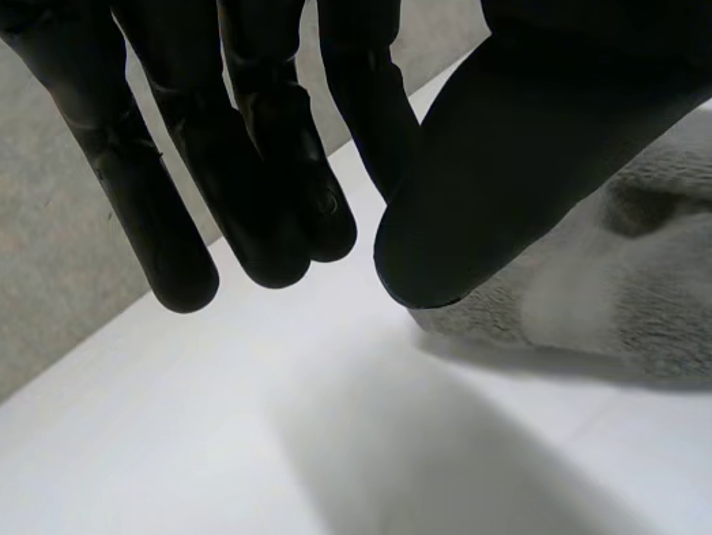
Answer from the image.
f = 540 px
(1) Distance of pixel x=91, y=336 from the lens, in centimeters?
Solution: Its depth is about 64.2cm.
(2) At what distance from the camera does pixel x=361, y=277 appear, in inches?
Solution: 16.6in.
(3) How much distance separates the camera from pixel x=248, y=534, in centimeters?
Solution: Looks like 26.1cm.
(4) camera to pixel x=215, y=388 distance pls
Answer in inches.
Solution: About 15.6in from the camera.
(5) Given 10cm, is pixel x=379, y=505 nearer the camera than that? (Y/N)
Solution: N
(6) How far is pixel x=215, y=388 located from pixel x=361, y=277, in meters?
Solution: Estimated: 0.140m.
